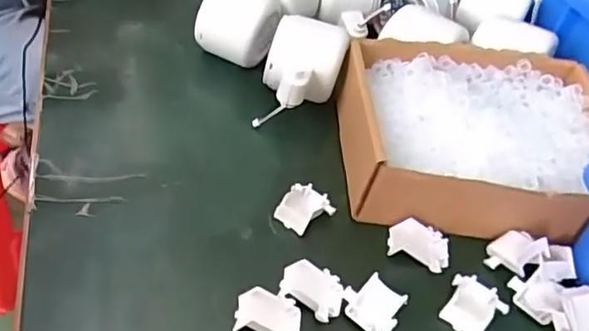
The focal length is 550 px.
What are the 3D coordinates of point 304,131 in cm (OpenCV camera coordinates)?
(0.5, -2.6, 42.5)

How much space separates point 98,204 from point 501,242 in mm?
246

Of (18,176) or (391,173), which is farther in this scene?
(18,176)

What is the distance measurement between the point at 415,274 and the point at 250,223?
101 millimetres

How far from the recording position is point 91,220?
314 mm

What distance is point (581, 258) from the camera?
0.36 m

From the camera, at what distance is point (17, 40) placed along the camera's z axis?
637 millimetres

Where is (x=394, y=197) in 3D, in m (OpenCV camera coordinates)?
(0.056, 0.019, 0.345)

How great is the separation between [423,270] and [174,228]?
0.489 ft

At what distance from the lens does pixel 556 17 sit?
497mm

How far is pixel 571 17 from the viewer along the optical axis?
0.49 meters

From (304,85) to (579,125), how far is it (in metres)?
0.18

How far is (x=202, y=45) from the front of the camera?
17.59 inches

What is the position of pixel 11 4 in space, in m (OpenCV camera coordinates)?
(-0.375, -0.215, 0.671)

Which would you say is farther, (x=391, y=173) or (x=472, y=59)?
(x=472, y=59)

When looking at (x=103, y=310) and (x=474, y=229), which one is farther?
(x=474, y=229)

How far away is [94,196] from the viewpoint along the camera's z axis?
1.077 feet

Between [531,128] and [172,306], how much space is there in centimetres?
26.2

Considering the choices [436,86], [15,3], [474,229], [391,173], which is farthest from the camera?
[15,3]

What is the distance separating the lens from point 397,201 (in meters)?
0.35

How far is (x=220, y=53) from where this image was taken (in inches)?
17.82

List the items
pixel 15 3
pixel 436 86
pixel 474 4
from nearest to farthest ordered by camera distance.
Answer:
1. pixel 436 86
2. pixel 474 4
3. pixel 15 3

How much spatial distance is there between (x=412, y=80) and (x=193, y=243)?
198mm
